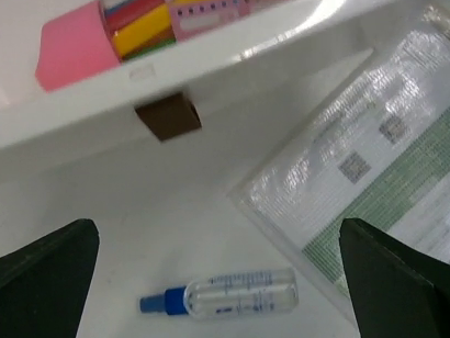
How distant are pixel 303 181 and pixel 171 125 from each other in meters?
0.194

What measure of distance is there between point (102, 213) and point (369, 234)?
11.44 inches

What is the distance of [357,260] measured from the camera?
0.130 metres

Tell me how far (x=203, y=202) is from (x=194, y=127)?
0.177m

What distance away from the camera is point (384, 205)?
0.346m

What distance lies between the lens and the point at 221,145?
36.4cm

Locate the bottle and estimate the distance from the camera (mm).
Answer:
[225, 295], 346 mm

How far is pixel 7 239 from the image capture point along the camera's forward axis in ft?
1.242

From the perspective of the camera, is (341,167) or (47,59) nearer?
(47,59)

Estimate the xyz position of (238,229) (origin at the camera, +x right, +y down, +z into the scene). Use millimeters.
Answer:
(12, 51, 358)

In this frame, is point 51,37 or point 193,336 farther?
point 193,336

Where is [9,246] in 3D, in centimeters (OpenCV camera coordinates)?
(-19.0, 6.8, 37.8)

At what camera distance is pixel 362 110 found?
353 mm

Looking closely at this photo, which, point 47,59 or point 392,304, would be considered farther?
point 47,59

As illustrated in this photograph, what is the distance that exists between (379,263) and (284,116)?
260 millimetres

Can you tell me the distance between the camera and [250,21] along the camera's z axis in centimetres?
15.0

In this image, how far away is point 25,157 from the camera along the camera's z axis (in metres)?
0.192

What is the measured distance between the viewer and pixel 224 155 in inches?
14.30
